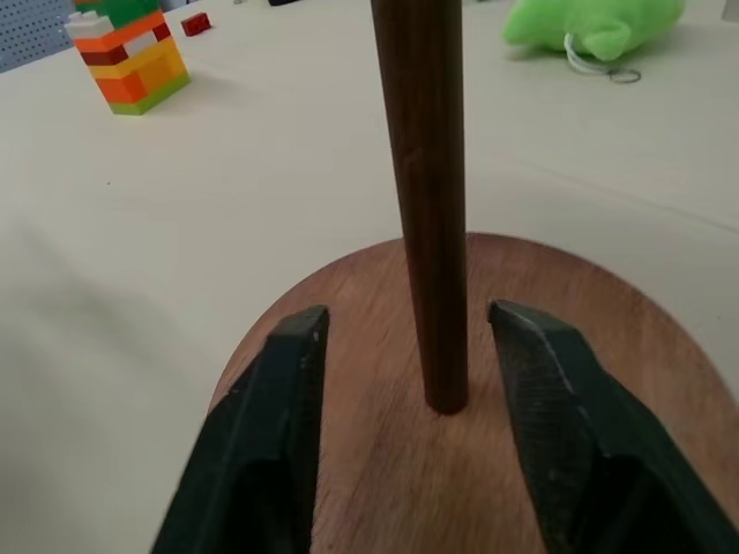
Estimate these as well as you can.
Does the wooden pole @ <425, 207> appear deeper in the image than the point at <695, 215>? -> No.
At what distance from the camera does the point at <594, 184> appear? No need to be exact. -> Roughly 21 cm.
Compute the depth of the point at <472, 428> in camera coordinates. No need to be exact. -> Somewhere near 12 cm.
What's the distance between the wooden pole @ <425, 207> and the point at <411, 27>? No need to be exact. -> Best guess: 3 cm.
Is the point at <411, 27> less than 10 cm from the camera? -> Yes.
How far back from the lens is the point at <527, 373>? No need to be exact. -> It's roughly 9 cm from the lens.
